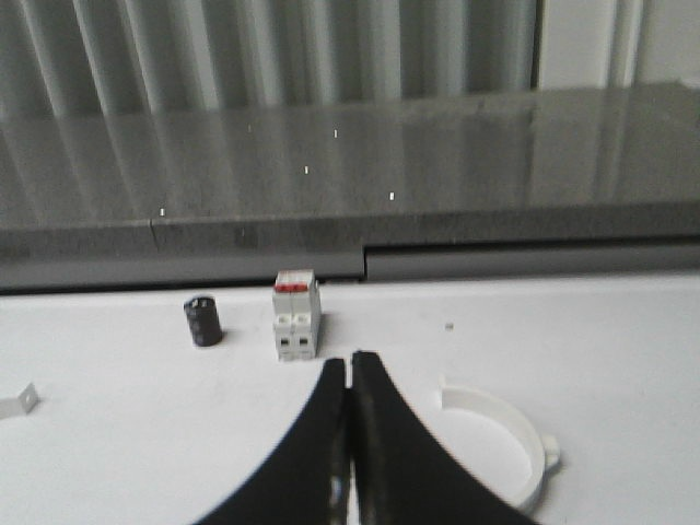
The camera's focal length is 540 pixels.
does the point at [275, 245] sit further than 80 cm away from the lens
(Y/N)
N
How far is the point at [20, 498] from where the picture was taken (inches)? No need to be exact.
16 in
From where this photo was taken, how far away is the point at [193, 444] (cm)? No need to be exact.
43 cm
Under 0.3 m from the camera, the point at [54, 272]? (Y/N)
N
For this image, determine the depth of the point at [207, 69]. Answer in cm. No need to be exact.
106 cm
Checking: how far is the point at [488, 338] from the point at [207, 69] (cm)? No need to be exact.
80 cm
